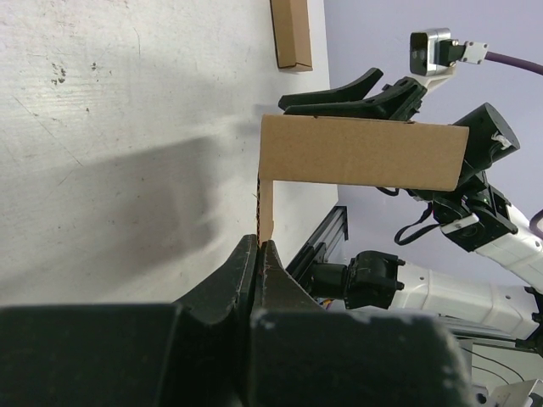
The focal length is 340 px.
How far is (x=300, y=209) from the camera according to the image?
0.56 meters

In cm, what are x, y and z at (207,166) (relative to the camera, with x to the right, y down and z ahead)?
(-5.9, -3.9, 31.8)

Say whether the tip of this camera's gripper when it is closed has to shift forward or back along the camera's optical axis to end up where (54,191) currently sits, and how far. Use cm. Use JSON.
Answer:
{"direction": "forward", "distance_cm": 3.6}

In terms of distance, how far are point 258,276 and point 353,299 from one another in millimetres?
467

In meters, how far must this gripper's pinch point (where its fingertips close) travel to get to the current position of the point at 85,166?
0.13

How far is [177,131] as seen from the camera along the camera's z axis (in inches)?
10.99

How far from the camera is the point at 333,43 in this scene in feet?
2.47

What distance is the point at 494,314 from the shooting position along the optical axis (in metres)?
0.47

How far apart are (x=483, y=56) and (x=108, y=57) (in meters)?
0.32

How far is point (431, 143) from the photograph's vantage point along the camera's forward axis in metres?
0.12

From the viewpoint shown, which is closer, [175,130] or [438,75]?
[175,130]

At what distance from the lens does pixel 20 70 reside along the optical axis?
16.9 cm

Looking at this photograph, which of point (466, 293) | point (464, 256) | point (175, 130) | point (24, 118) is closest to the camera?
point (24, 118)

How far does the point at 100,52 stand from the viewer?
0.21 m

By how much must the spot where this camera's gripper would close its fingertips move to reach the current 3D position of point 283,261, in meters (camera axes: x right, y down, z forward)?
(0.026, 0.064, 0.348)

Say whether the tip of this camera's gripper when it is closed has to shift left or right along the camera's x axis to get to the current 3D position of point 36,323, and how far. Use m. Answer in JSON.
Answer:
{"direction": "left", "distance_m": 0.018}

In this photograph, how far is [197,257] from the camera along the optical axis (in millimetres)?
305

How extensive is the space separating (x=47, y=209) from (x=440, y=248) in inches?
32.08

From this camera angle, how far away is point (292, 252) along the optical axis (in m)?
0.53

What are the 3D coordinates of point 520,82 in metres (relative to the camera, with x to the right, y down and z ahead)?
(0.487, -0.242, 0.641)

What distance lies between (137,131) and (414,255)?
76.0 centimetres

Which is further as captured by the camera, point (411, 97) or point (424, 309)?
point (424, 309)

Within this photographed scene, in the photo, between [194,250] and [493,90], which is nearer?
[194,250]

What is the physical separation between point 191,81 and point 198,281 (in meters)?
0.18

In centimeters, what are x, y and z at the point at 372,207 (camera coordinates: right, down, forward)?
(25.7, 0.0, 83.2)

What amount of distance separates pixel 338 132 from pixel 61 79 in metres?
0.16

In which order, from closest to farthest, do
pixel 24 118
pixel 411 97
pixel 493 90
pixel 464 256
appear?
pixel 24 118
pixel 411 97
pixel 493 90
pixel 464 256
